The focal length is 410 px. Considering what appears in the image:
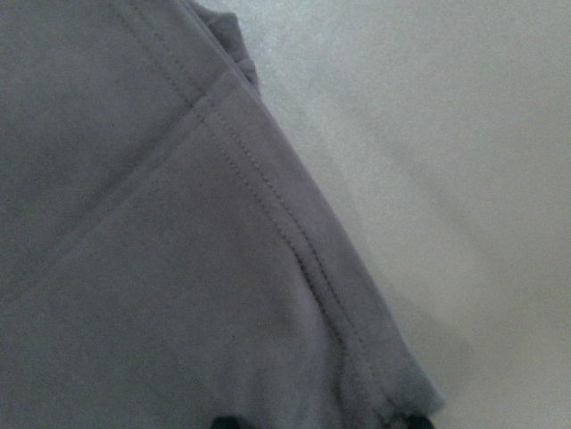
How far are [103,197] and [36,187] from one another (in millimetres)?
25

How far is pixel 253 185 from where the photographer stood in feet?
0.46

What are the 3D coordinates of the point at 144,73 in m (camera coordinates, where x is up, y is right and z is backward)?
(0.051, -0.052, -0.152)

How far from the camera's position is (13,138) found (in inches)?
5.79

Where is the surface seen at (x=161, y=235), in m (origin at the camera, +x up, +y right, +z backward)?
(-0.008, -0.043, -0.144)

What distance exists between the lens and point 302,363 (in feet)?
0.44

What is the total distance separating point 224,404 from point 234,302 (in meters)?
0.03

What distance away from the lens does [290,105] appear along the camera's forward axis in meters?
0.15

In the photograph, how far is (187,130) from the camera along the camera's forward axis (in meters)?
0.14

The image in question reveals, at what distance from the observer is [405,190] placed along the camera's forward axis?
0.492ft

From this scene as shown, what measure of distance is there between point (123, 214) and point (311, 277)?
6.9 centimetres

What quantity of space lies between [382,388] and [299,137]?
9.0 cm

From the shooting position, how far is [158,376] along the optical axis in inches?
5.52

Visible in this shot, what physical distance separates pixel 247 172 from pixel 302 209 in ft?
0.07

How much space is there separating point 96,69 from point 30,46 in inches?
1.04

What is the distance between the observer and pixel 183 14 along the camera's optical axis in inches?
6.05

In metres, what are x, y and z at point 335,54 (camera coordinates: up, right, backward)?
(0.059, 0.018, -0.155)

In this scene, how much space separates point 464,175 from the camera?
150 mm
